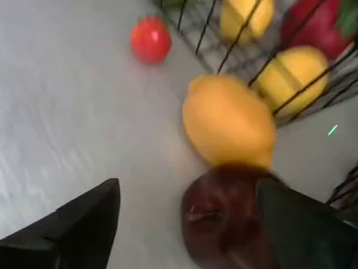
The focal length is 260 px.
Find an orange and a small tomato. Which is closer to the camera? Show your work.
Orange: at (228, 120), depth: about 17.2 cm
Small tomato: at (149, 40), depth: about 20.4 cm
Compare the depths: 17.2 < 20.4
Closer: orange
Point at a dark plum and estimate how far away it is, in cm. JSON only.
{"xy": [231, 220], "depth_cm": 14.0}
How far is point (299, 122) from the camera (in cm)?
26.0
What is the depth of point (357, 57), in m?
0.345
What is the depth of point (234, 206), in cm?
14.1
